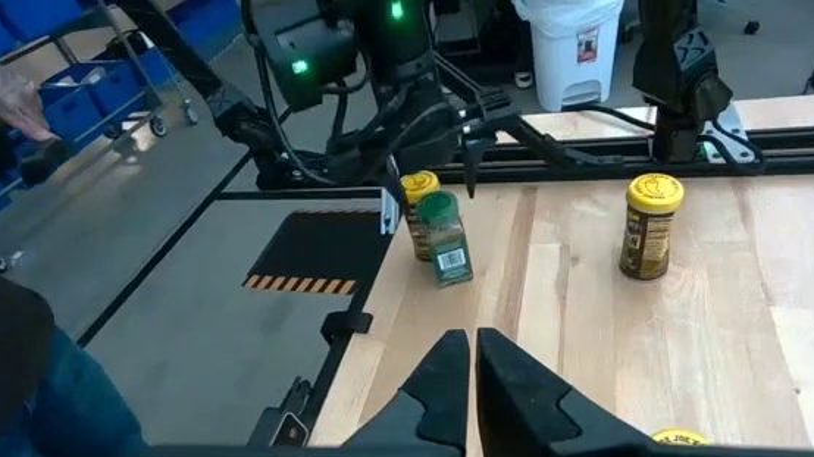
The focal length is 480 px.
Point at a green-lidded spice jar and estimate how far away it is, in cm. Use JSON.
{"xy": [440, 213], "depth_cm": 49.2}
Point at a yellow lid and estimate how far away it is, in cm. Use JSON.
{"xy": [654, 190], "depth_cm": 44.3}
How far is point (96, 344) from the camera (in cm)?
187.7
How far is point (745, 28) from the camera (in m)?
2.523
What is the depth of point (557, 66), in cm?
217.9
